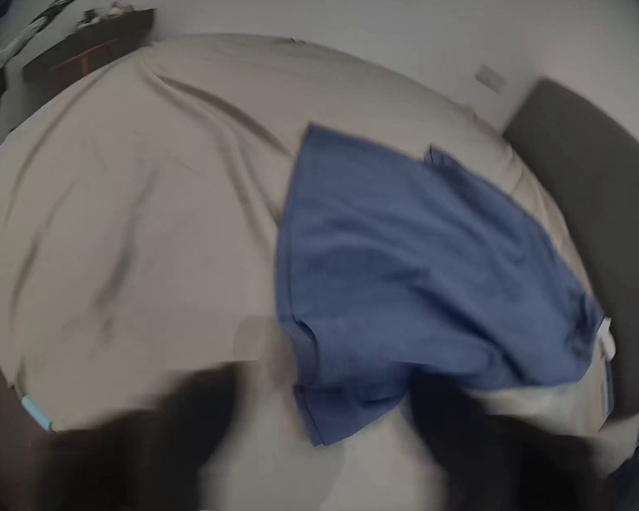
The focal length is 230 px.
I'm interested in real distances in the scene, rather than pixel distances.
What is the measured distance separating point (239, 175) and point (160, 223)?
98 millimetres

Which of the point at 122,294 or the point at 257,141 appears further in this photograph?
the point at 257,141

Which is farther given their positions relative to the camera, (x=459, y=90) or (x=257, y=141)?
(x=459, y=90)

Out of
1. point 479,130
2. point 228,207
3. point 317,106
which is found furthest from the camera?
point 479,130

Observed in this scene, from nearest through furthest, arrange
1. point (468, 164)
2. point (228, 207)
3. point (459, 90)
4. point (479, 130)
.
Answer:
1. point (228, 207)
2. point (468, 164)
3. point (479, 130)
4. point (459, 90)

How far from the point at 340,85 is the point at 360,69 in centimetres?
29.3

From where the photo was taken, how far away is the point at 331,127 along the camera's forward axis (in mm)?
333

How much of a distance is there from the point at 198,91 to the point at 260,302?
0.40 metres

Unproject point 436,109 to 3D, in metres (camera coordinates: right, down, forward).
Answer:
(0.379, -0.483, 0.612)

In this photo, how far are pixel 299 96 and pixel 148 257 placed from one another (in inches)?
15.25

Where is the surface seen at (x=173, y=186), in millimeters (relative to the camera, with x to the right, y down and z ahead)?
(-155, -74, 212)

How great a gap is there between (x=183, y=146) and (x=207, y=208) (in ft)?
0.38

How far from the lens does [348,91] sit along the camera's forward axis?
18.38 inches

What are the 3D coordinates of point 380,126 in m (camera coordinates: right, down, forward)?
(0.112, -0.242, 0.388)

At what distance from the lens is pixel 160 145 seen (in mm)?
236

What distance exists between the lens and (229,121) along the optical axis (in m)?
0.28

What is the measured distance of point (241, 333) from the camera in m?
0.16

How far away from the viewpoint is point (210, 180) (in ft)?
0.74

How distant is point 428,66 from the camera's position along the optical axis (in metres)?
0.88

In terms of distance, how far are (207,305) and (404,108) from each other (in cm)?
61.5

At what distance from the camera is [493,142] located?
646mm

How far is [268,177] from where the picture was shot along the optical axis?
24.4 cm
